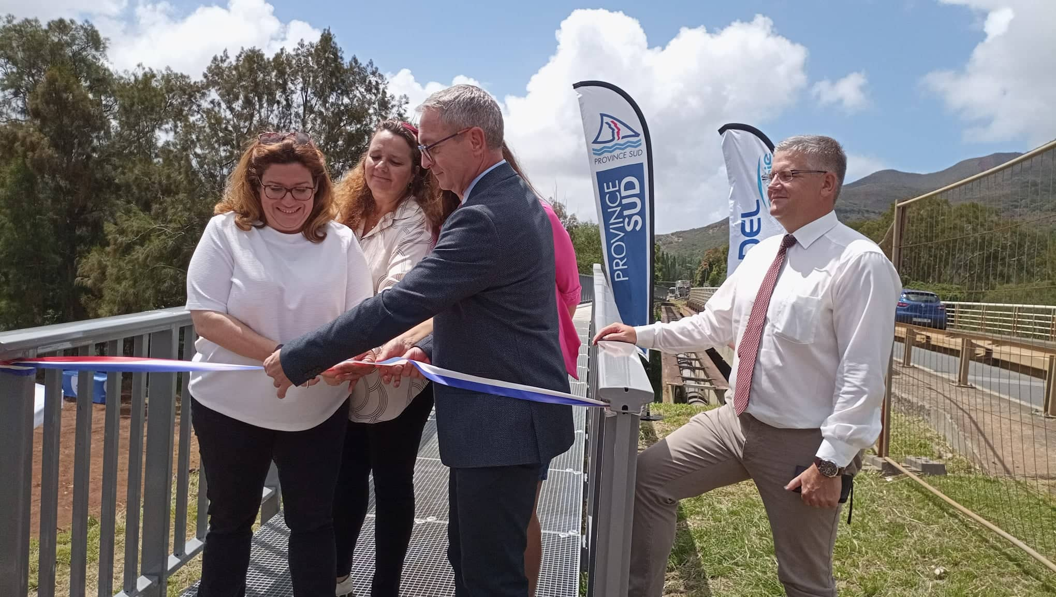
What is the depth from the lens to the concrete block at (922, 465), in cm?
590.6
